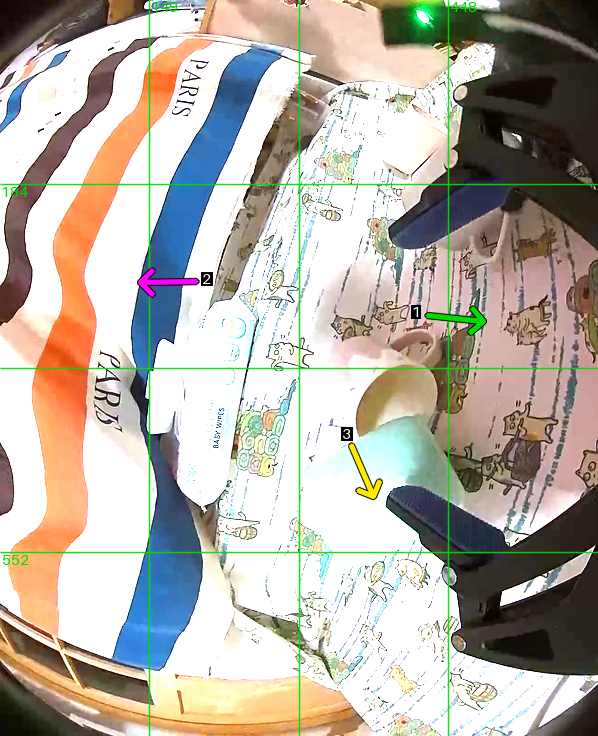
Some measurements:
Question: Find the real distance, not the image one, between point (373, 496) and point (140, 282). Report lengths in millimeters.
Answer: Looks like 335 millimetres.

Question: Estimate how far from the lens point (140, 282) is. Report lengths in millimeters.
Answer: Estimated at 293 millimetres.

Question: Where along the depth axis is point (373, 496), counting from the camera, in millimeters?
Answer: Its depth is about 152 millimetres.

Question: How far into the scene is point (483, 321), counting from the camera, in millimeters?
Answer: I'd estimate 199 millimetres.

